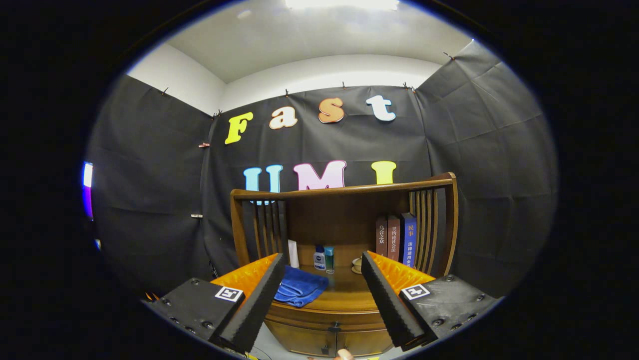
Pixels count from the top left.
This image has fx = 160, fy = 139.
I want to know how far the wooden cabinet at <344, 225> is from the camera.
65.7 cm

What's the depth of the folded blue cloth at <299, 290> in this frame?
37.5 cm

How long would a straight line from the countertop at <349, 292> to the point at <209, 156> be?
149.5 cm

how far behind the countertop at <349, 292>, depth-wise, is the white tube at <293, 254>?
20.8 cm

